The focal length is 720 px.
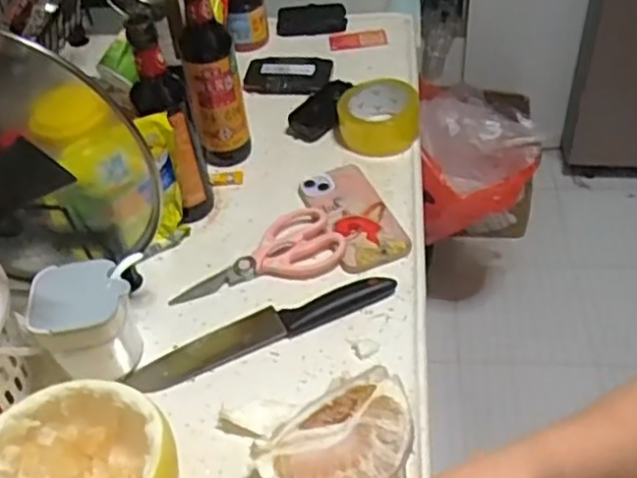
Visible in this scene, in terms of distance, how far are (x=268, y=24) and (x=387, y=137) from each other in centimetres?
32.2

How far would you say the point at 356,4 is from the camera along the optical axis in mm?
1165

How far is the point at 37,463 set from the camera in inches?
21.93

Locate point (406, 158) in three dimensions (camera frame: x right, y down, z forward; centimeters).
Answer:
(10.6, -9.7, 87.6)

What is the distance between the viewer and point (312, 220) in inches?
32.11

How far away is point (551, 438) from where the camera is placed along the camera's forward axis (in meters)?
0.334

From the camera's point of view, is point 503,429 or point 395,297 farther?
point 503,429

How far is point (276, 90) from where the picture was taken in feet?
3.313

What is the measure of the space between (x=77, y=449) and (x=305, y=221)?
1.163 ft

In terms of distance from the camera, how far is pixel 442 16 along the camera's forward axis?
1922 mm

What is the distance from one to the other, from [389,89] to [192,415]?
0.489 meters

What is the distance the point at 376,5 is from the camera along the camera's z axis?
1.168 metres

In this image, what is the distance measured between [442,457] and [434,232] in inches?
20.84

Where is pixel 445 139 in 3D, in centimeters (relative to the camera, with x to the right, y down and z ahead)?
(23.3, -18.3, 132.5)

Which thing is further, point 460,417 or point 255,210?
point 460,417

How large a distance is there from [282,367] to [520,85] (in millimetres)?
1434

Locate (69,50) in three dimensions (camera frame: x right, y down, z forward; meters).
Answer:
(-0.399, -0.302, 1.139)

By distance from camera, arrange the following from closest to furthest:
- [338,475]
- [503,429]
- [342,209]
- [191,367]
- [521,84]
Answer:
[338,475] → [191,367] → [342,209] → [503,429] → [521,84]

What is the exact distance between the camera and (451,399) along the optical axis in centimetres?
165.7

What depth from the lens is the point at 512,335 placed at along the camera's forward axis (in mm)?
1660

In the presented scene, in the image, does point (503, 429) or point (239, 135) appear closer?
point (239, 135)

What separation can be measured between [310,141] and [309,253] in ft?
0.722

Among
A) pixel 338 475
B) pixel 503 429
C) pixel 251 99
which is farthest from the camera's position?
pixel 503 429
